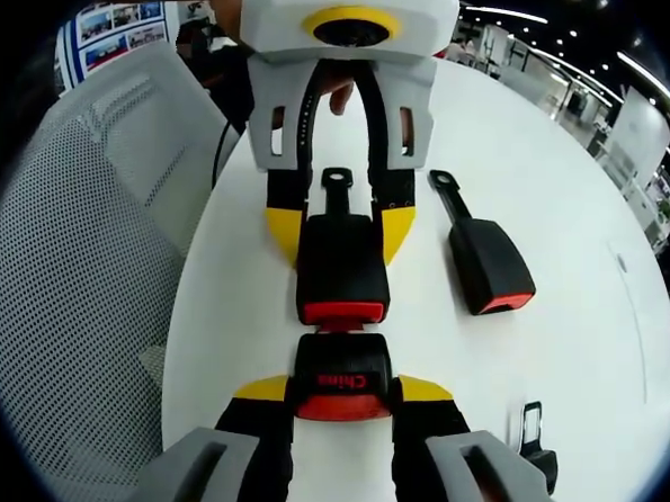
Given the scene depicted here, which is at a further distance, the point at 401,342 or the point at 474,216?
the point at 474,216

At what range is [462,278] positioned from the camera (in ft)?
0.52

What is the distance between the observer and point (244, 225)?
0.19m

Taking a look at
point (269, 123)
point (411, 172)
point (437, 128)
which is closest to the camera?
point (269, 123)

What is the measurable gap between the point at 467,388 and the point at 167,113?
0.37m

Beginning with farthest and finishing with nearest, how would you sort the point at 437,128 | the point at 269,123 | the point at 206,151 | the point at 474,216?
the point at 437,128 > the point at 206,151 > the point at 474,216 > the point at 269,123

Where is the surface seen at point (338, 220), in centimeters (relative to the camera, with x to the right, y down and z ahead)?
(0.2, -2.1, 16.3)

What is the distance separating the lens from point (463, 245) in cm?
15.9

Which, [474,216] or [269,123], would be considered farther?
[474,216]

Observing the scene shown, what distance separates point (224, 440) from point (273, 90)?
14.7cm

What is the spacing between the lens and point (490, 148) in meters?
0.30

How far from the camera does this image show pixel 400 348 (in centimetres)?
13.8

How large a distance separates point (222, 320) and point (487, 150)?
0.40 metres

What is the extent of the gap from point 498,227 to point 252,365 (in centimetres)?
20.9

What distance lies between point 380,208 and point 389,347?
0.284ft

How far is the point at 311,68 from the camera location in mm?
93

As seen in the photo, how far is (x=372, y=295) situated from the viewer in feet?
0.42

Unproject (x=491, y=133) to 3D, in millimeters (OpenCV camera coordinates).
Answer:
(293, -226, 339)

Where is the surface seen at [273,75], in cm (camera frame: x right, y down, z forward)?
(-3.1, -8.9, 9.4)

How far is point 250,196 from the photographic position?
214 millimetres

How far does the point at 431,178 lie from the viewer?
226mm

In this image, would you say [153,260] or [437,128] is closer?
[153,260]

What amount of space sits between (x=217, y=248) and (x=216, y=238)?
1.1 cm
